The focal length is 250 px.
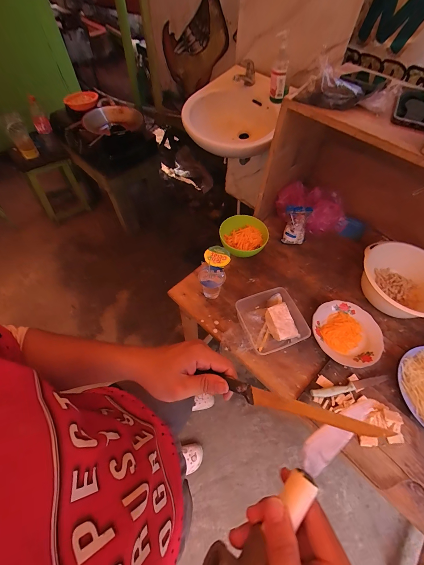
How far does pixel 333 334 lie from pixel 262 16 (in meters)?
1.082

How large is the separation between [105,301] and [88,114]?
1.028 metres

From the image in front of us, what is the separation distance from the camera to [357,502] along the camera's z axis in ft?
3.459

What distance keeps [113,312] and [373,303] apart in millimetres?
1409

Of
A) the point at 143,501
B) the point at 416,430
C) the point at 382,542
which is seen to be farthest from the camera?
the point at 382,542

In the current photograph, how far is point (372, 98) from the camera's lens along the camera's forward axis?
1.676ft

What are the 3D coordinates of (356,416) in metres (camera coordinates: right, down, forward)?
(0.318, 0.295, 0.543)

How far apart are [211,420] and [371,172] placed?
1261 millimetres

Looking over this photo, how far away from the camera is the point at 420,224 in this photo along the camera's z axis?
75.4cm

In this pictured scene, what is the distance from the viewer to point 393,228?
31.46 inches

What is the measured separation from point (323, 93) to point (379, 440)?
747mm

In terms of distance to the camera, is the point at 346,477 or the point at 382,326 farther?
the point at 346,477

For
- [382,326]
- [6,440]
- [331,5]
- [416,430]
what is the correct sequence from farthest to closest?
[331,5] > [382,326] > [416,430] > [6,440]

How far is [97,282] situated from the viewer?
1611 millimetres

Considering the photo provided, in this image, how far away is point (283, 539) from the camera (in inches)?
7.18

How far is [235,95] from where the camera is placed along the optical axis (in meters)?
0.956

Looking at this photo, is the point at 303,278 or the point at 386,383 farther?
the point at 303,278

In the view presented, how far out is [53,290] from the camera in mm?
1617

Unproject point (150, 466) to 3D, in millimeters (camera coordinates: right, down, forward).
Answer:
(-84, 251, 336)

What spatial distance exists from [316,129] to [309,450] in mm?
790

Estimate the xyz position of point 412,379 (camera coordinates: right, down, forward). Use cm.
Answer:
(48.6, 23.4, 59.8)

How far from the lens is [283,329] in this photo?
0.628 meters

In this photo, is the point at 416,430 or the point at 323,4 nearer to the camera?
the point at 416,430
